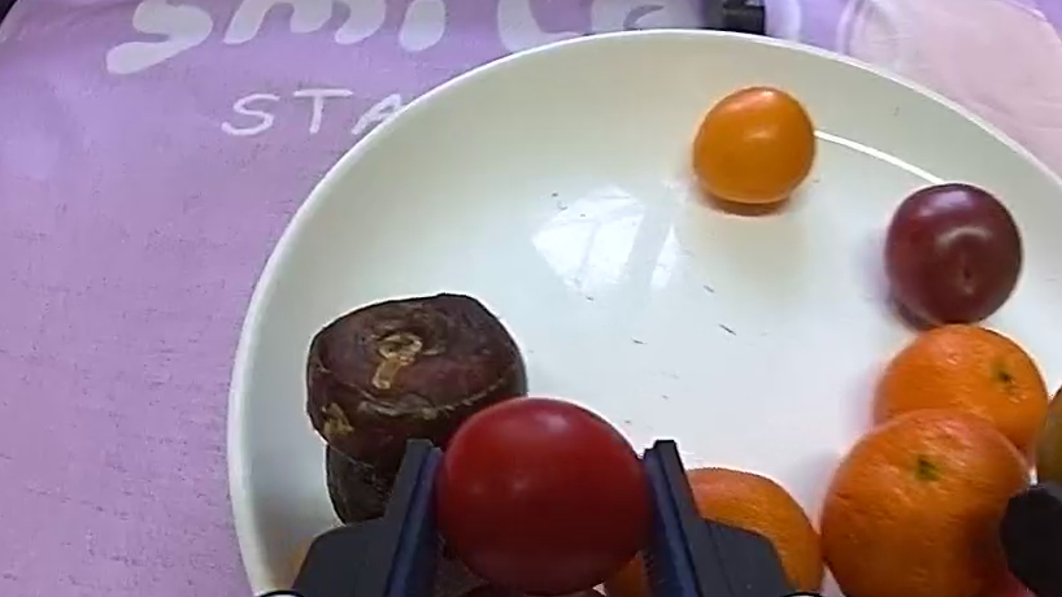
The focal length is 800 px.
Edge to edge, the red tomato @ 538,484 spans 3.0 centimetres.
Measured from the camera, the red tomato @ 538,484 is 10.3 centimetres away.
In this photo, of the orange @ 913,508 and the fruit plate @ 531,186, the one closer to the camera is the orange.
